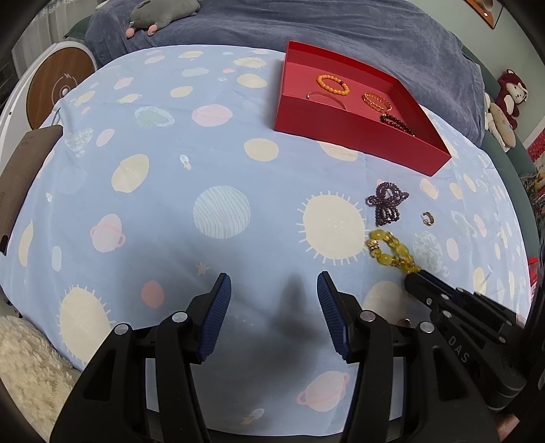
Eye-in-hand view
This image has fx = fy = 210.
Q1. How far back from the lens is the red box seen at (x=354, y=136)?
A1. 20.7 cm

Q2. whats closer to the camera the point at (x=325, y=74) or the point at (x=402, y=230)
A2. the point at (x=402, y=230)

Q3. Which sits closer to the camera, the point at (x=380, y=99) or the point at (x=279, y=149), in this frame?
A3. the point at (x=279, y=149)

